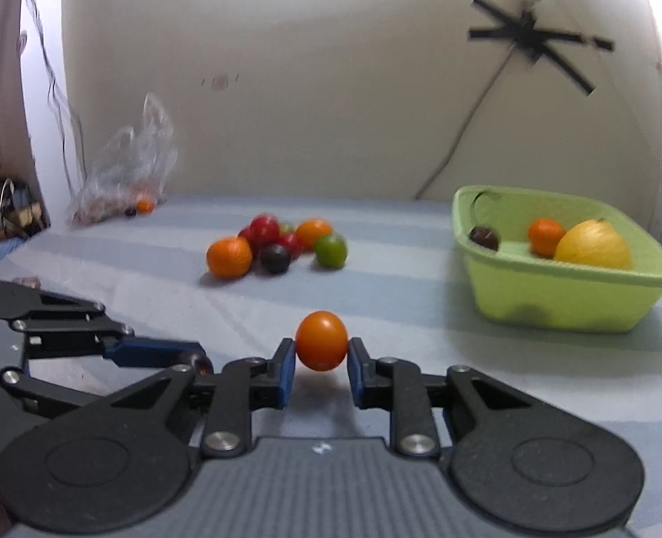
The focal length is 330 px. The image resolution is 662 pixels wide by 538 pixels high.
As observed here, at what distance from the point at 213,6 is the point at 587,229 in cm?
64.0

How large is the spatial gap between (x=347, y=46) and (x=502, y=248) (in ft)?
1.19

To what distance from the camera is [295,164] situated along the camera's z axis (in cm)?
53.5

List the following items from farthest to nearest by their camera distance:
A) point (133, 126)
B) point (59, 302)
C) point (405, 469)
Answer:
point (133, 126) → point (59, 302) → point (405, 469)

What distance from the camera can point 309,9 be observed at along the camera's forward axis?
396mm

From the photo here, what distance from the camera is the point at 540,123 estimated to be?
0.37 metres

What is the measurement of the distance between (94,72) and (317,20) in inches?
24.25

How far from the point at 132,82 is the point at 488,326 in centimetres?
79.1

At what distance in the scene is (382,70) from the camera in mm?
417

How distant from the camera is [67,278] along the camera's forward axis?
12.64 inches

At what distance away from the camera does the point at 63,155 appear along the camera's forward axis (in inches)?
26.48

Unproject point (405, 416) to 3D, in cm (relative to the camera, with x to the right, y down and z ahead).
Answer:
(1.7, 3.3, 6.8)

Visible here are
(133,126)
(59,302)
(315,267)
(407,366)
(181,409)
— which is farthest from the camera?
(133,126)

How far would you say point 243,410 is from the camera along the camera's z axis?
0.07 metres

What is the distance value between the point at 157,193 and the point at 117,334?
0.53 m

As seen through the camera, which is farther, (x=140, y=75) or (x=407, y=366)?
(x=140, y=75)

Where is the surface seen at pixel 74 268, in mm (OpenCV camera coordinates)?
(-343, 0, 346)

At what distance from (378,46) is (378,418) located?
472 mm

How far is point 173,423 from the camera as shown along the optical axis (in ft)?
0.21

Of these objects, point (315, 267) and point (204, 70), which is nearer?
point (315, 267)

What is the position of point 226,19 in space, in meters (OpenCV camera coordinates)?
(-0.179, -0.437, 0.436)

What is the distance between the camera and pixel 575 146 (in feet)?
1.19

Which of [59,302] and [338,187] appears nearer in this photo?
[59,302]
